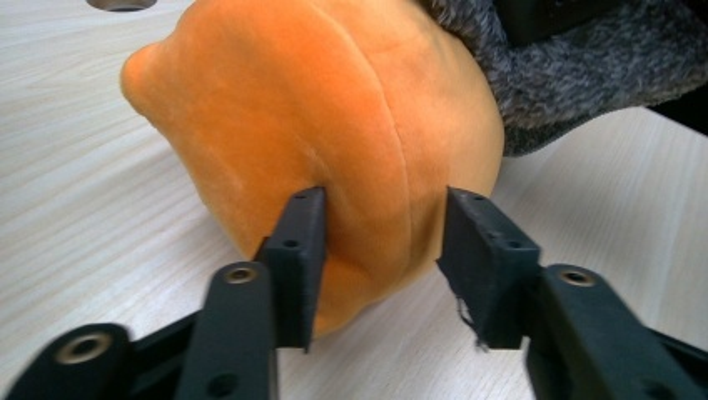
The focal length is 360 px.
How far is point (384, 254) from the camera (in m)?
0.10
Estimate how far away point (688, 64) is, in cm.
12.1
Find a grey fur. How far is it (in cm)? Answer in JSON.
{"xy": [628, 60], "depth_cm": 12.3}
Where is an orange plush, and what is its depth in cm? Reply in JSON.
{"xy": [301, 95], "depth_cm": 8.4}
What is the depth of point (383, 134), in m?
0.09
